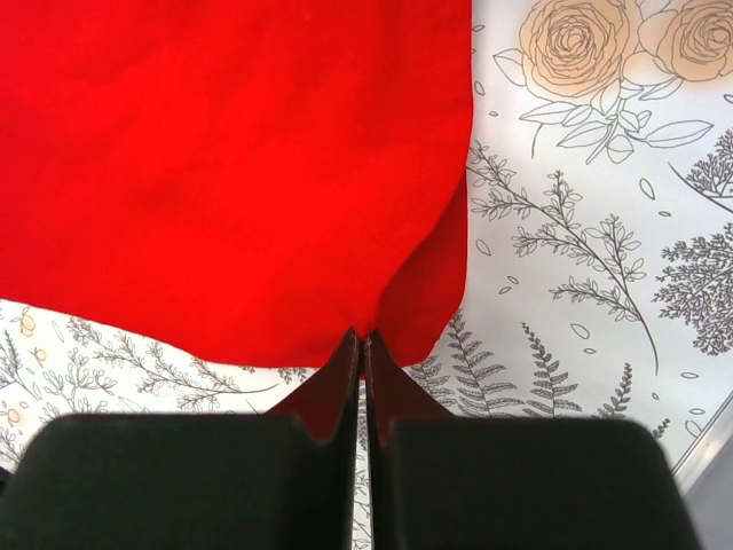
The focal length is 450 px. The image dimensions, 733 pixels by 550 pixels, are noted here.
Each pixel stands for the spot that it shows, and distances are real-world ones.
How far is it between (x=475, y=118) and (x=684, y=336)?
116 millimetres

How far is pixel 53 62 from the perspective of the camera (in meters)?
0.21

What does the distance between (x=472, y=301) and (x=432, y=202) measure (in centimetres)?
4.6

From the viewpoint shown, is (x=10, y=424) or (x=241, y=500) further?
(x=10, y=424)

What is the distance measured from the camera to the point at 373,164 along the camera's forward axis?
7.21 inches

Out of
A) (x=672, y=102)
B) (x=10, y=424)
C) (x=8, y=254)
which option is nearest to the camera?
(x=672, y=102)

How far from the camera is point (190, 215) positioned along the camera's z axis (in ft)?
0.68

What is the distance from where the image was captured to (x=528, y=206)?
0.578ft

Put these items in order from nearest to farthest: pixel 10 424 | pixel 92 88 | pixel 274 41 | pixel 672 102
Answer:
pixel 672 102 → pixel 274 41 → pixel 92 88 → pixel 10 424

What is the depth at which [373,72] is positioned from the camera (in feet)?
0.57

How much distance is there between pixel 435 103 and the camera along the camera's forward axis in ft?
0.57

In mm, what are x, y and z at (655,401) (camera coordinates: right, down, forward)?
(117, 49, 180)

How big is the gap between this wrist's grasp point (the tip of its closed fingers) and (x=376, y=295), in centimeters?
4.3

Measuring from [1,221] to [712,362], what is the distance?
1.106ft

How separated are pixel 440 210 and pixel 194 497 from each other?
161 mm

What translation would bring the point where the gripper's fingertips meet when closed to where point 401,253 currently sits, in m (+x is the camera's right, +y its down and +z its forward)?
(0.016, -0.030, 0.037)

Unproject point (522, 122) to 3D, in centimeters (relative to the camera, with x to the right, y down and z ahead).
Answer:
(5.9, -6.0, 17.0)

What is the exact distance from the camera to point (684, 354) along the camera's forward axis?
17.3 centimetres

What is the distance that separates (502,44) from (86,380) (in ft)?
0.90

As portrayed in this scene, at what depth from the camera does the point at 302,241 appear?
0.20m

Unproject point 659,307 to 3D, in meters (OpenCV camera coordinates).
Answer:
(0.113, 0.011, 0.172)

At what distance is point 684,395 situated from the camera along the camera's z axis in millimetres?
177

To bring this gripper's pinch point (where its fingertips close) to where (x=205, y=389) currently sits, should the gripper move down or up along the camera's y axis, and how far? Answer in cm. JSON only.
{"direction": "down", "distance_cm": 3.9}

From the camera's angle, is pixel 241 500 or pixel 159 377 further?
pixel 159 377

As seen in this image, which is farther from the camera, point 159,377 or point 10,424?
point 10,424

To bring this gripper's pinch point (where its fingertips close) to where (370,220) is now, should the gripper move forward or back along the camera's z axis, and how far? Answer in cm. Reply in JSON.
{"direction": "forward", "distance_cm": 3.8}

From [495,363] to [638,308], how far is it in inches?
2.35
